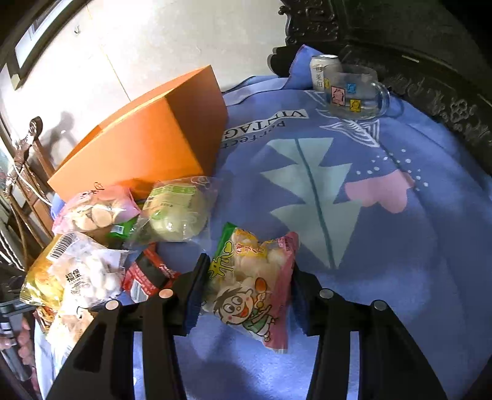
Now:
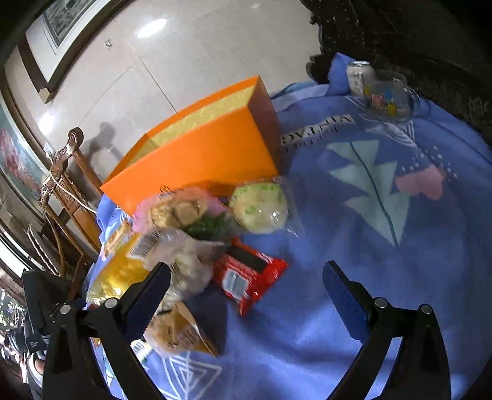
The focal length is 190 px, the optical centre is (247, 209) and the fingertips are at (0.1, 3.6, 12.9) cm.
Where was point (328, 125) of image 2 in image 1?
[276, 119]
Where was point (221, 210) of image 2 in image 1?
[135, 214]
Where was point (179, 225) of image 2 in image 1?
[96, 228]
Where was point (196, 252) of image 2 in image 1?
[100, 259]
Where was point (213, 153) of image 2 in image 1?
[138, 149]
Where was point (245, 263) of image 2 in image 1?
[146, 274]
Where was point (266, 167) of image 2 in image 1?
[192, 165]
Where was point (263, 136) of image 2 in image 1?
[185, 131]
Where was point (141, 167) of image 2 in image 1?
[77, 162]
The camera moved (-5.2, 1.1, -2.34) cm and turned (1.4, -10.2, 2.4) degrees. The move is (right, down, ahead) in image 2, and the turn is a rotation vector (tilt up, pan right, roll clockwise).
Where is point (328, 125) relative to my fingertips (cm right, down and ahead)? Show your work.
Same point in image 1: (276, 119)
Lens distortion: too large to triangulate
Depth ≈ 27.7 cm
Right of the camera ≈ 13.7 cm
Down from the camera ≈ -14.2 cm
From the fingertips = (right, down, depth) − fingertips = (13.7, -14.2, 27.7) − (0.1, 3.6, 12.9) = (13.6, -17.8, 14.8) cm
Is that point where the fingertips would close? no
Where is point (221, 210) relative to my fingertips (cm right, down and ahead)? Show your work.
Same point in image 1: (135, 214)
Lens distortion: too large to triangulate
Depth ≈ 20.6 cm
Right of the camera = (x − centre x) × depth ÷ focal length = (221 − 247) × 20.6 ÷ 190 = -2.8 cm
Down from the camera = (y − centre y) × depth ÷ focal length = (210 − 209) × 20.6 ÷ 190 = 0.1 cm
From the fingertips = (right, down, depth) − fingertips = (-2.8, 0.1, 20.6) − (0.1, 3.6, 12.9) = (-2.9, -3.5, 7.7) cm
Is that point where the fingertips would close? no
